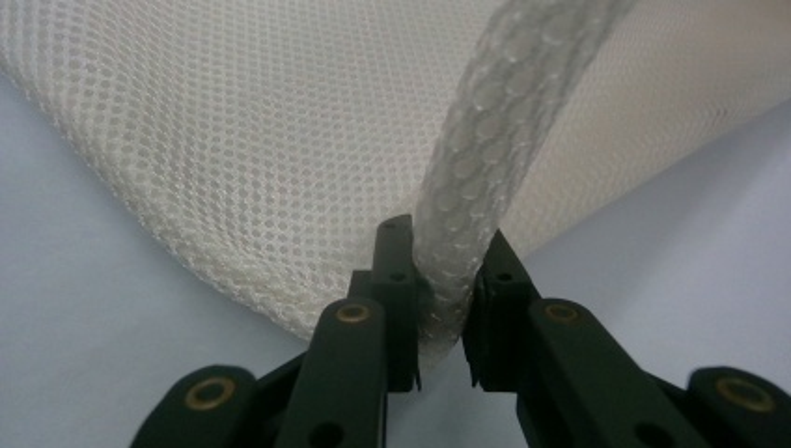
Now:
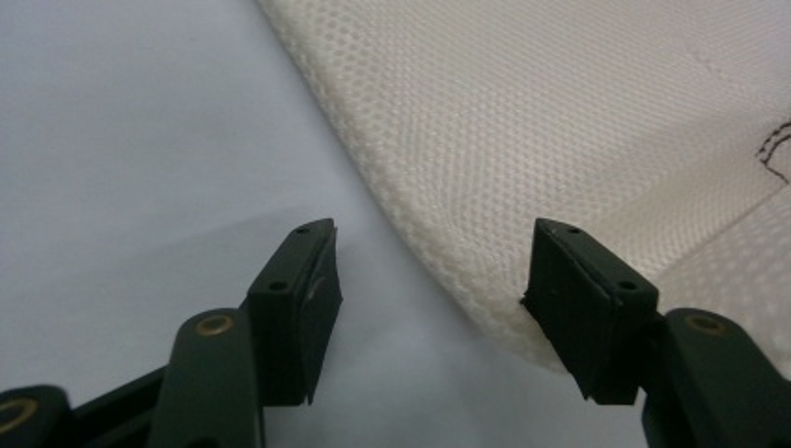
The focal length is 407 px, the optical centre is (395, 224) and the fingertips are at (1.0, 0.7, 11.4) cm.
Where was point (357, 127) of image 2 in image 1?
[130, 184]
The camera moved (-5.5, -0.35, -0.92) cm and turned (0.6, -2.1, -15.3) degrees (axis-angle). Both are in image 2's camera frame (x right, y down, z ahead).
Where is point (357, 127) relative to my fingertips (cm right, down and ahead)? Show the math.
In image 1: (130, 184)
Lens distortion: small
With the camera's turn undone = (130, 184) rotated by (-0.6, 2.1, 15.3) degrees = (170, 124)
Shift in x = 170 - 357 = -187 px
Pixels from centre = 170 - 395 = -225 px
Depth = (focal length · move right - pixels from centre · move ahead) / shift = (407 · (-5.5) - (-225) · (-0.92)) / (-187) = (-2238.5 - 207) / (-187) = -2445.5 / (-187) = 13.1 cm
Right of the camera = (x - centre x) · depth / focal length = (357 - 395) · 13.1 / 407 = -1.2 cm
Down from the camera = (y - centre y) · depth / focal length = (127 - 224) · 13.1 / 407 = -3.1 cm
From the fingertips = (right, down, depth) - fingertips = (-1.2, -3.1, 13.1) - (1.0, 0.7, 11.4) = (-2.2, -3.8, 1.7) cm
Between the fingers? no
